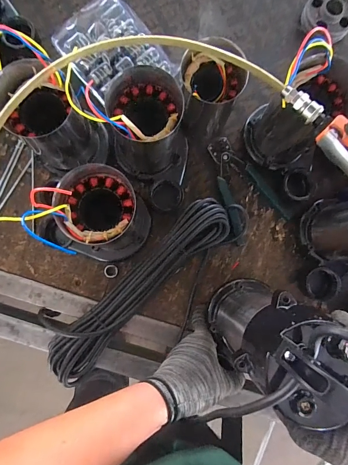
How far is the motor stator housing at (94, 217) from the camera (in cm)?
41.7
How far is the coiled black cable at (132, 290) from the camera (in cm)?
46.9
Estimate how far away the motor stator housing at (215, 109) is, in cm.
45.7
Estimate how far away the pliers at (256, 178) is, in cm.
50.6
